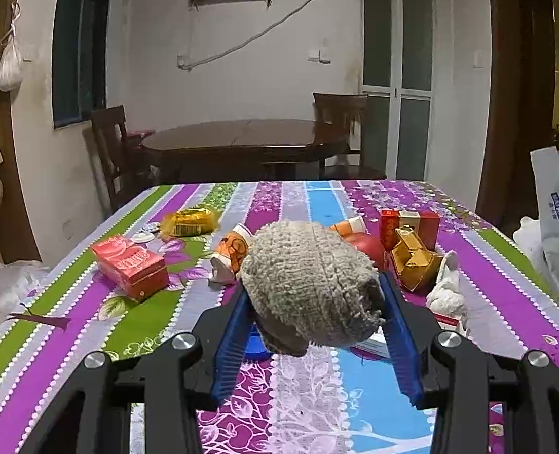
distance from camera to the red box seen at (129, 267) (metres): 0.332
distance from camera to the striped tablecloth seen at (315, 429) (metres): 0.188
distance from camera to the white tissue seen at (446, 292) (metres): 0.263
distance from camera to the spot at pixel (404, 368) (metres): 0.073
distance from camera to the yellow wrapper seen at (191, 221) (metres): 0.484
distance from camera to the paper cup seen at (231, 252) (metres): 0.372
